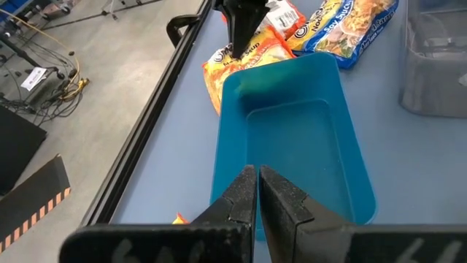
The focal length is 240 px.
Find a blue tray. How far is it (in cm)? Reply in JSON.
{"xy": [286, 127], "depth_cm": 29.8}
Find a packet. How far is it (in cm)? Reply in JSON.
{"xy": [268, 50], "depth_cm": 33.3}
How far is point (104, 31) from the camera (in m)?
3.088
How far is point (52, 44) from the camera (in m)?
3.301
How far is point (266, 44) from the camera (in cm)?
34.2
